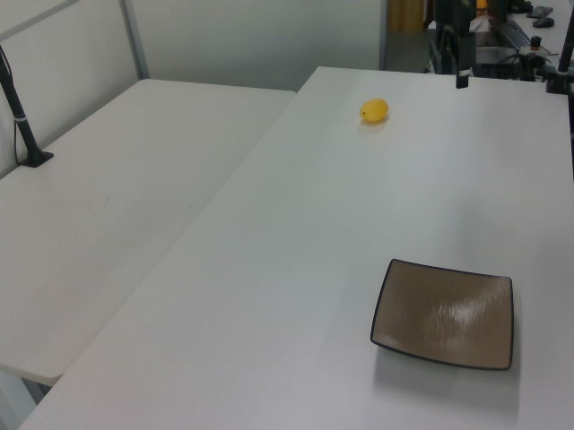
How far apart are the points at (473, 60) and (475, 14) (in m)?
0.085
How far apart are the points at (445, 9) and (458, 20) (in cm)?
3.1
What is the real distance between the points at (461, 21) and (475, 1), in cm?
4.3
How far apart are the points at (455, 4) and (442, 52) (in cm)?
13.1
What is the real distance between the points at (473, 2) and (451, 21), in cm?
4.9
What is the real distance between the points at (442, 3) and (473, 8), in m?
0.055
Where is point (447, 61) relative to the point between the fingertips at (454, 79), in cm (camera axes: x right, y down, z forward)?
-0.5, -4.2, 2.5
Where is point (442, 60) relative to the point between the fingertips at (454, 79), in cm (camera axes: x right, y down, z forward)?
-1.6, -4.3, 2.3
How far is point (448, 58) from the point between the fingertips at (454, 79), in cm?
5.2
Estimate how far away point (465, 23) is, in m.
0.976
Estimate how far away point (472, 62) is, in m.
0.979
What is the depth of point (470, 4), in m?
0.963
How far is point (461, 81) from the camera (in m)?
1.011
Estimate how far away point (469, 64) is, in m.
0.978
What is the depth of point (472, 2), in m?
0.962
